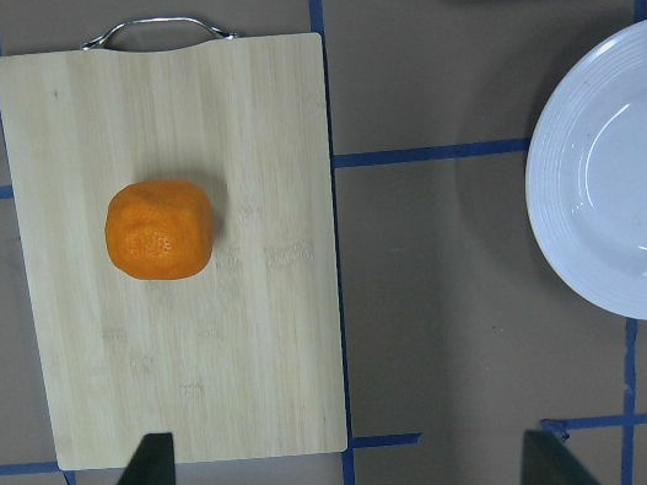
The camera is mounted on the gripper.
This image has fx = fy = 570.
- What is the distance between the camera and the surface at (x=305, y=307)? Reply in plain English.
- From the lens, the surface at (x=305, y=307) is about 45.0 cm away.
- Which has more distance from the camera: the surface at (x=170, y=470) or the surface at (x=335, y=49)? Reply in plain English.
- Between the surface at (x=170, y=470) and the surface at (x=335, y=49), the one that lies farther from the camera is the surface at (x=335, y=49).
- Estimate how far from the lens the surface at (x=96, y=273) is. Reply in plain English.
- As far as I can tell, the surface at (x=96, y=273) is 43.6 cm from the camera.
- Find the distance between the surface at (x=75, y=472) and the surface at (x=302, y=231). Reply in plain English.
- The segment joining the surface at (x=75, y=472) and the surface at (x=302, y=231) has a length of 28.8 cm.
